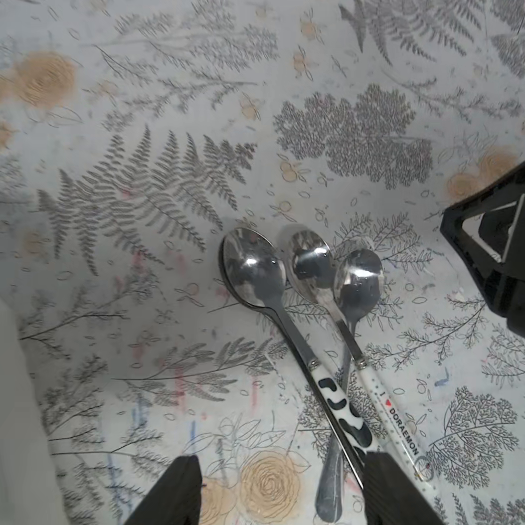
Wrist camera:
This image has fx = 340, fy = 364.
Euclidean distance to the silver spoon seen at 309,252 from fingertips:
15cm
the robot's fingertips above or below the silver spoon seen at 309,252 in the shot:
below
